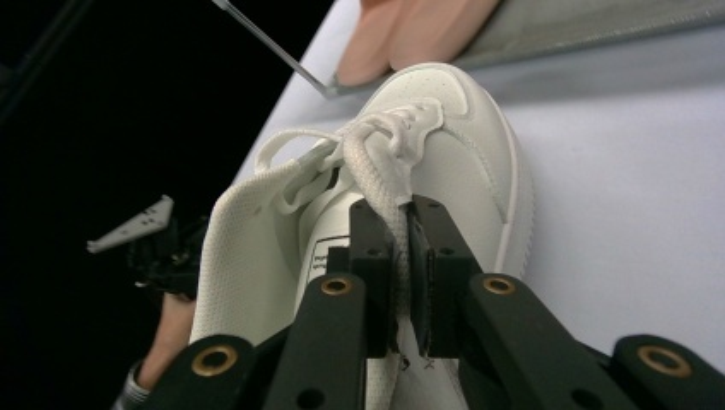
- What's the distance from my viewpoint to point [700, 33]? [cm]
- ~20 centimeters
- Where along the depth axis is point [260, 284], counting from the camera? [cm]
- ~13 centimeters
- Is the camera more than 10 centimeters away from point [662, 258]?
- yes
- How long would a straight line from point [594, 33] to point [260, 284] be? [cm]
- ~26 centimeters
